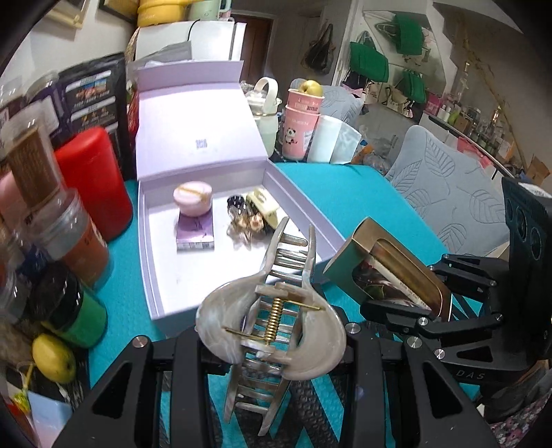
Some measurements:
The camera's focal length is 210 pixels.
(1) Pixel (197,128) from pixel (285,256), distance (meters)?
Solution: 0.312
(2) depth of pixel (285,256)
(in meters)
Solution: 0.114
(3) What distance is there between pixel (98,173) and pixel (225,241) (meters)?
Solution: 0.199
